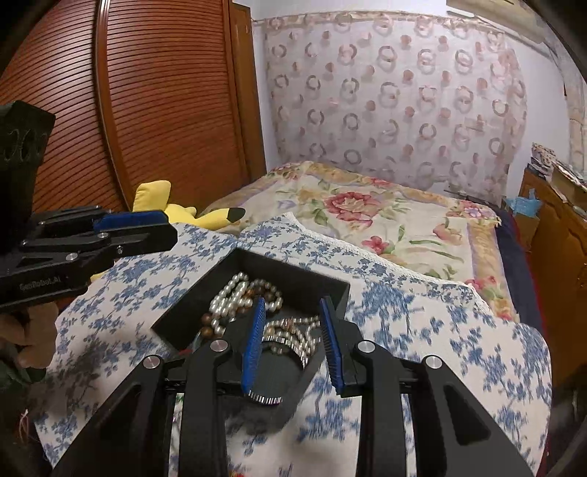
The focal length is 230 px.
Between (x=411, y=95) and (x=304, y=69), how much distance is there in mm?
926

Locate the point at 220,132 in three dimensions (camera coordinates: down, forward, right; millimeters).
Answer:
(-594, 1017, -370)

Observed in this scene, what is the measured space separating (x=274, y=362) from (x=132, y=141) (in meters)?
0.886

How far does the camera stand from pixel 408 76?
3.892 ft

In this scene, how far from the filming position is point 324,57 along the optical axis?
4.514 ft

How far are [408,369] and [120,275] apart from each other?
0.409 metres

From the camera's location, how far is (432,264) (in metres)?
0.650

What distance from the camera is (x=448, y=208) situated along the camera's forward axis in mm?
920

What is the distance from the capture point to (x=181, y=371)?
6.6 centimetres

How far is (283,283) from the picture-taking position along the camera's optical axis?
0.228m

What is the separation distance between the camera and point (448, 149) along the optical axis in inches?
53.66

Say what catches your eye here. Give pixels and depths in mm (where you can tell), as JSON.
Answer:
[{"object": "black open box", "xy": [299, 288], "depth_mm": 219}, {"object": "white pearl necklace", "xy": [231, 297]}, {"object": "silver bangle", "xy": [264, 398]}, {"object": "slatted wooden door", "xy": [165, 110], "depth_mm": 699}]

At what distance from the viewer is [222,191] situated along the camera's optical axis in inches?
45.42

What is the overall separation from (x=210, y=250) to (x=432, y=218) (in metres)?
0.935

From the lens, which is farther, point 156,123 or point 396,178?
point 396,178

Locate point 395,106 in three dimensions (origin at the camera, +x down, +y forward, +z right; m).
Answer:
(-1.110, 1.397, 0.812)

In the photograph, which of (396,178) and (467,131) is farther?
(396,178)

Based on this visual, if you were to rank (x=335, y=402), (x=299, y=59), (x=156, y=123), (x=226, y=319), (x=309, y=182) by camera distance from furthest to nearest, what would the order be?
(x=299, y=59), (x=309, y=182), (x=156, y=123), (x=226, y=319), (x=335, y=402)
